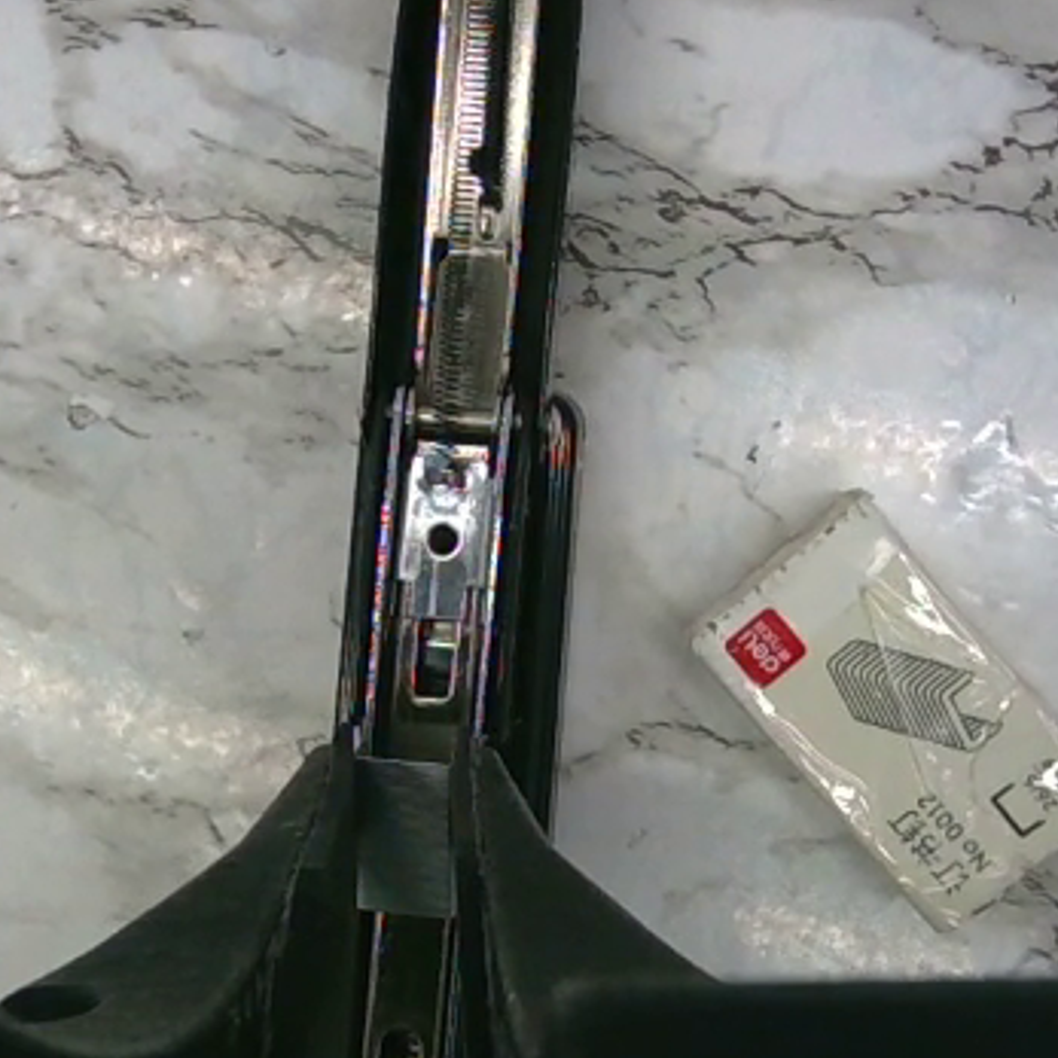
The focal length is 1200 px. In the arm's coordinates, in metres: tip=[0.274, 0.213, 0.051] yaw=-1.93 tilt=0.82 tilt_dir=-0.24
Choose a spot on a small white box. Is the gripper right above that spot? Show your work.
Small white box: pixel (852, 660)
Where the gripper would land: (407, 780)
Offset right in the picture ≈ 0.057 m
Offset up in the picture ≈ 0.013 m
Picture right, in the arm's axes = (cos(yaw), sin(yaw)) = (cos(-1.93), sin(-1.93)) = (-0.352, -0.936)
Picture up, in the arm's axes = (-sin(yaw), cos(yaw)) = (0.936, -0.352)
Move = offset right × picture right + offset up × picture up = 0.057 × (-0.352, -0.936) + 0.013 × (0.936, -0.352) = (-0.008, -0.058) m
Target = tip + move = (0.274, 0.213) + (-0.008, -0.058) = (0.266, 0.155) m
Length of the move = √((-0.008)² + (-0.058)²) = 0.059 m
Lined up (within 0.02 m)? 0.059 ≥ 0.02, so no
